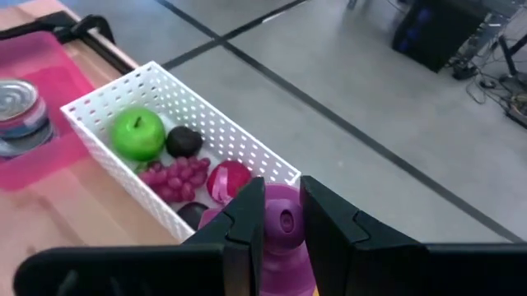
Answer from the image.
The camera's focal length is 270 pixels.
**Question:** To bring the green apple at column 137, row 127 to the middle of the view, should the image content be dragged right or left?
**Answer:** Right.

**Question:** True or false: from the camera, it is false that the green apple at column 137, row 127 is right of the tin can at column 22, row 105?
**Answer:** False.

